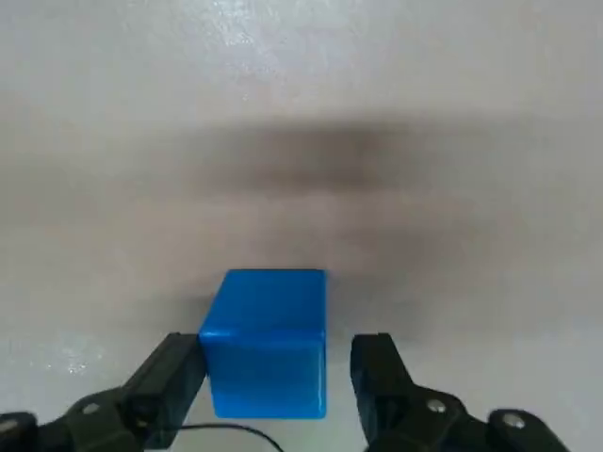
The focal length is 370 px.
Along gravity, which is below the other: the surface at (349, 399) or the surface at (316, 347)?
surface at (349, 399)
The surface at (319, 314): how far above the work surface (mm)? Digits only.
37
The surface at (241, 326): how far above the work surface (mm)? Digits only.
45
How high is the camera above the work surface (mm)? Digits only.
158
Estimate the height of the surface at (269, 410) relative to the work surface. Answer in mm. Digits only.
50
